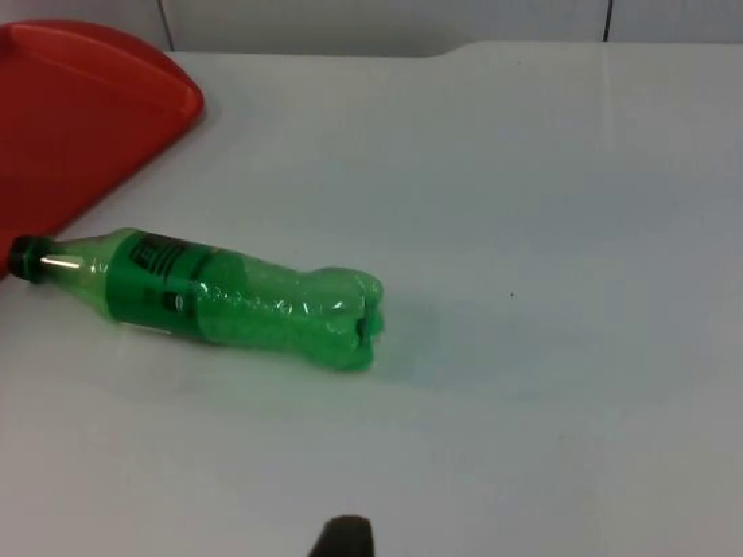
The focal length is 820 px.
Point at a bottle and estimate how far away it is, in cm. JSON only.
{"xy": [211, 295], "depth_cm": 46.7}
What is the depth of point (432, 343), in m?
0.504
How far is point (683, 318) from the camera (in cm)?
50.9
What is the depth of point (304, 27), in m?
0.740
